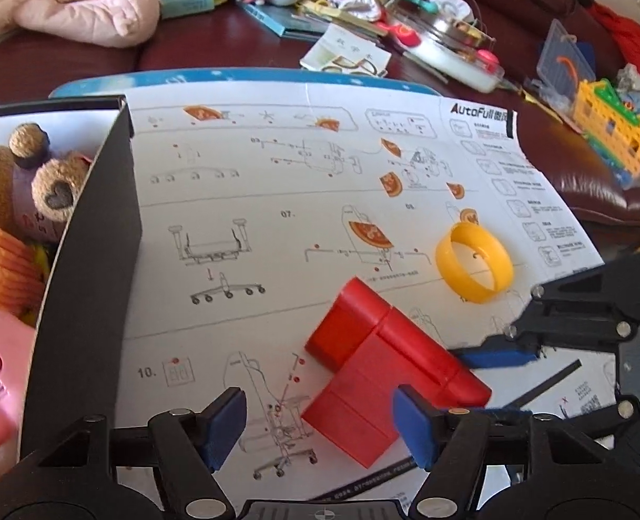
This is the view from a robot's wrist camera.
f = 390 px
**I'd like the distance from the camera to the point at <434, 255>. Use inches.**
Approximately 14.1 in.

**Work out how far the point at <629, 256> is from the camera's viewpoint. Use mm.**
I'd say 158 mm.

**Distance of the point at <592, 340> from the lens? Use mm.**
Maybe 154 mm.

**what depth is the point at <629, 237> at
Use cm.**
The point at <629, 237> sits about 132.9 cm away.

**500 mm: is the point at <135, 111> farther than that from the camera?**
No.

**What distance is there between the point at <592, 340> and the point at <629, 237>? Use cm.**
Roughly 170.4 cm.

